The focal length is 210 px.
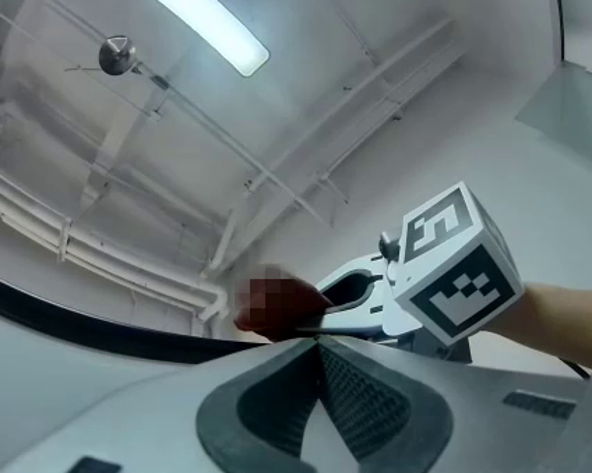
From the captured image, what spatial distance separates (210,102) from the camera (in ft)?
5.12

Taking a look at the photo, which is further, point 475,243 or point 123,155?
point 123,155

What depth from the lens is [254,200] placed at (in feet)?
7.09

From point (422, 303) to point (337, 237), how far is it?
1.72m

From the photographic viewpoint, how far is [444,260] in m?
0.10

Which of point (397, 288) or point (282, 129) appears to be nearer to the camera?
point (397, 288)

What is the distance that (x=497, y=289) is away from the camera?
3.54 inches

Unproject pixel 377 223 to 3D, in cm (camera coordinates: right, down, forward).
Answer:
(64.6, -10.0, 159.6)

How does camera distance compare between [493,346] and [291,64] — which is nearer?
[493,346]

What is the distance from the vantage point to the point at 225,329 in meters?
2.00

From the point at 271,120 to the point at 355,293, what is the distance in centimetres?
195.4

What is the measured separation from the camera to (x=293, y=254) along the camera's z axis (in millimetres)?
2065

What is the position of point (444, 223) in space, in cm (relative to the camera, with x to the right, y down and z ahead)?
(9.4, -0.8, 11.5)

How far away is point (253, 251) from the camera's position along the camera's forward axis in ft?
8.36

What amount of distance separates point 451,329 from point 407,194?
1674 millimetres

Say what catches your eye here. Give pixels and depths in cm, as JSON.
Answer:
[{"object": "cloth", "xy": [277, 303], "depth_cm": 18.7}]

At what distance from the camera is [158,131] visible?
62.26 inches

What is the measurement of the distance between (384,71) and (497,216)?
5.484 ft
